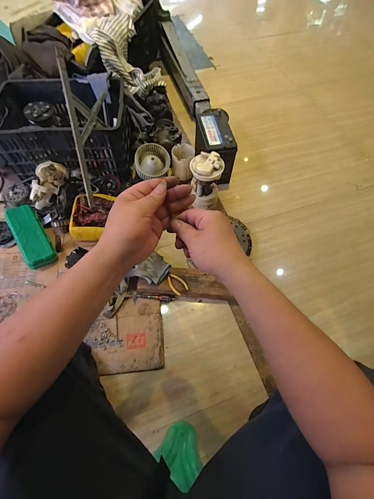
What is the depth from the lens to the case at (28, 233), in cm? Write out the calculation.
Edge pixels: (15, 207), (45, 266)
Actual size parallel to the image plane: about 25.1 cm
Size in pixels = sqrt((45 - 15)^2 + (266 - 207)^2) = 66 px
Focal length: about 250 px
Depth = focal length * actual size / size in pixels = 250 * 25.1 / 66 = 95.1 cm
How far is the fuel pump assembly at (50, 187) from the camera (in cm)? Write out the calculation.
Edge pixels: (62, 164), (35, 208)
Actual size parallel to the image plane: about 20.4 cm
Size in pixels = sqrt((62 - 35)^2 + (208 - 164)^2) = 52 px
Depth = focal length * actual size / size in pixels = 250 * 20.4 / 52 = 98.1 cm
